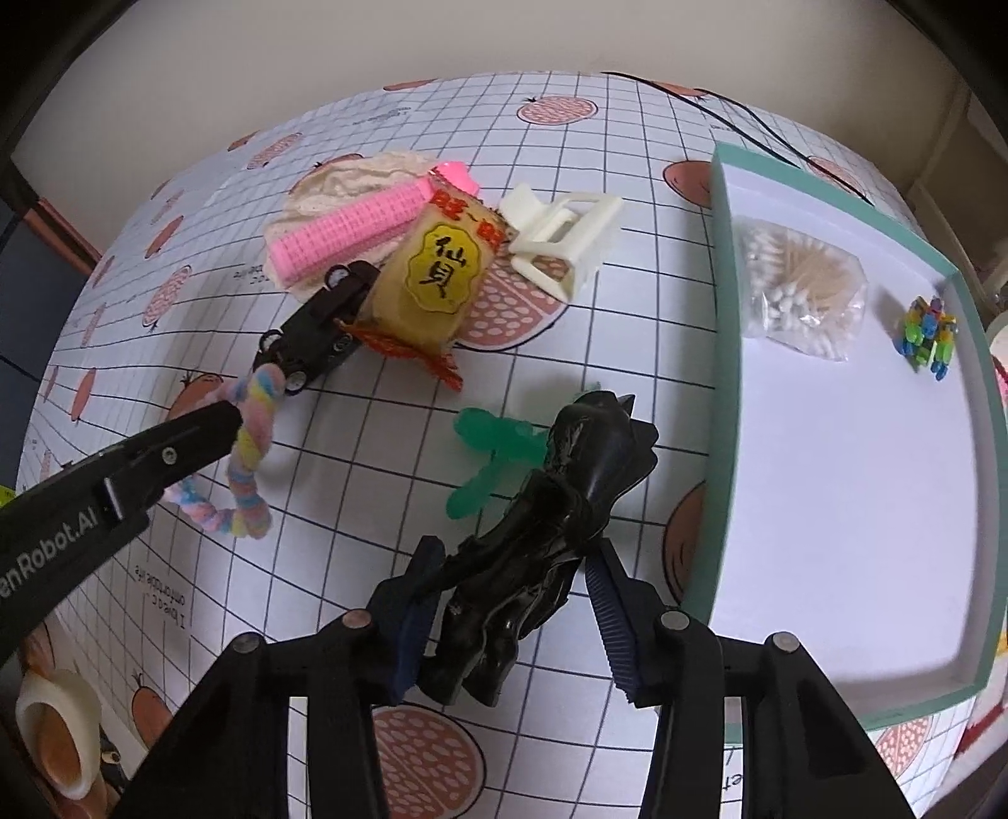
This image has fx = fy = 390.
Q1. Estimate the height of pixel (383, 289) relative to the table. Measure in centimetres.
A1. ~4.1 cm

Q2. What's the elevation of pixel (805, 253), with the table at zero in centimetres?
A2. ~3.0 cm

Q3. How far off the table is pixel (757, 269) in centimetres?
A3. ~2.5 cm

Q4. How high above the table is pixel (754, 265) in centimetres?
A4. ~2.5 cm

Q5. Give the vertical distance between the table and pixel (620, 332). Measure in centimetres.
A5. ~0.0 cm

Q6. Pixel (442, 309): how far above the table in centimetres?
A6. ~2.8 cm

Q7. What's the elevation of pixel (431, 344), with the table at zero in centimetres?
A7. ~2.4 cm

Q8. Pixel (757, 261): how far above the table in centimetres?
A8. ~2.5 cm

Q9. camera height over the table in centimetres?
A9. ~13.9 cm

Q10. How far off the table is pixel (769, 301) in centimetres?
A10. ~2.7 cm

